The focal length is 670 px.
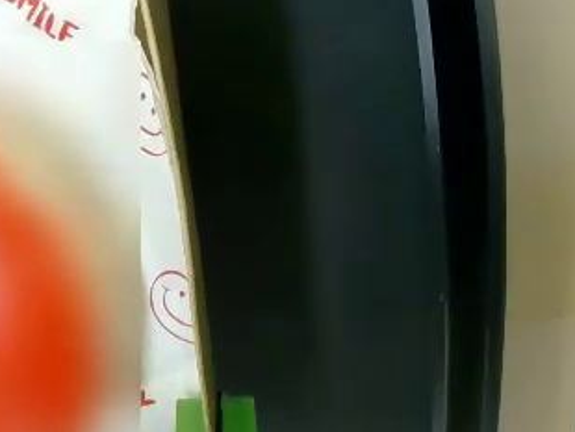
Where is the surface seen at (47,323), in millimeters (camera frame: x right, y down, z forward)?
(-47, 21, 127)

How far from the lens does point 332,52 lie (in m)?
0.17

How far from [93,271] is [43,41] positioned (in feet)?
0.15

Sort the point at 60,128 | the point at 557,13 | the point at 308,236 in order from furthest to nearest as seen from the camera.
the point at 308,236 > the point at 557,13 > the point at 60,128

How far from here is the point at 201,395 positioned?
0.14 metres

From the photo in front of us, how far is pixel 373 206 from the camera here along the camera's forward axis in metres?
0.18

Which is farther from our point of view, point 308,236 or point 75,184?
point 308,236

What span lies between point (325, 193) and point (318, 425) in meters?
0.07

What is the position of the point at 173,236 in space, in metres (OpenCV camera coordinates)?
(-0.023, 0.004, 0.132)

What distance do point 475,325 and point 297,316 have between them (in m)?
0.05

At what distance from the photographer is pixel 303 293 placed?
18.9cm

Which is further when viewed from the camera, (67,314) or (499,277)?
(499,277)

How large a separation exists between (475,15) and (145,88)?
0.271ft

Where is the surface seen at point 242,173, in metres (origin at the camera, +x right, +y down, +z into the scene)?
(-0.012, -0.012, 0.181)

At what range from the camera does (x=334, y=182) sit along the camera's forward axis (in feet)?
0.58

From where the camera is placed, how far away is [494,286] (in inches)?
6.73

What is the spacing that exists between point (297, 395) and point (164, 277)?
82 mm

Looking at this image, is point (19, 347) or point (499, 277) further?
point (499, 277)

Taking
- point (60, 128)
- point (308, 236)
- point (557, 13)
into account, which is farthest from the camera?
point (308, 236)

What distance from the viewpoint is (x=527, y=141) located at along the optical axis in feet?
0.54

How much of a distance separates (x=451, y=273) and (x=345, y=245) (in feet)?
0.10

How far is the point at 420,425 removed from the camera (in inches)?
7.67

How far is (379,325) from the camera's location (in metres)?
0.19
